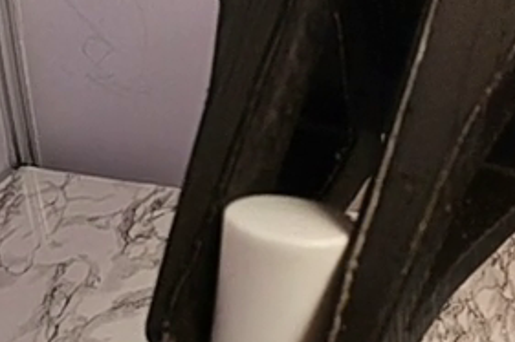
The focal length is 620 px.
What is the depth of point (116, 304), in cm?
56.8
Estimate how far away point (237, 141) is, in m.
0.075
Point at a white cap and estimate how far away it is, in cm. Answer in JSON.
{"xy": [283, 245], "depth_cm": 6.5}
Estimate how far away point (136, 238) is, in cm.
66.2
